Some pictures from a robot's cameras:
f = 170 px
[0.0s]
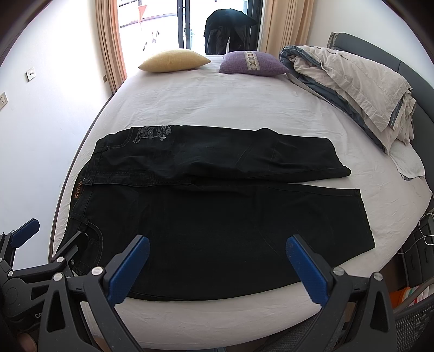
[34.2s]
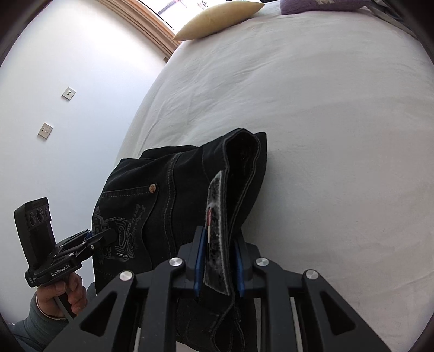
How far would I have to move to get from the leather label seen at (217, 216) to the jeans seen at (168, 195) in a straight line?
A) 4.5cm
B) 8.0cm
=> B) 8.0cm
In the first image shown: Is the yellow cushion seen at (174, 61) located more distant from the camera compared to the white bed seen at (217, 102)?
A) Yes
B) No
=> A) Yes
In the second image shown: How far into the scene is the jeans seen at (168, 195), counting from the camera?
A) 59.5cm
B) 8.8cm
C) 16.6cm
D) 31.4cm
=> C) 16.6cm
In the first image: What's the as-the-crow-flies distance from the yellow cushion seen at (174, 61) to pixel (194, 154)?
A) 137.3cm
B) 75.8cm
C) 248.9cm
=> B) 75.8cm
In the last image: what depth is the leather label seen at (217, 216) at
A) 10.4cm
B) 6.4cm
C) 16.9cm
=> A) 10.4cm
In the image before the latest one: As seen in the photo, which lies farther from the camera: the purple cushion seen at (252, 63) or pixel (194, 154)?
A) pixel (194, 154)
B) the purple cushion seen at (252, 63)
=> B) the purple cushion seen at (252, 63)
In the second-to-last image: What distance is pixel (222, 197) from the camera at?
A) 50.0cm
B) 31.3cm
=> B) 31.3cm
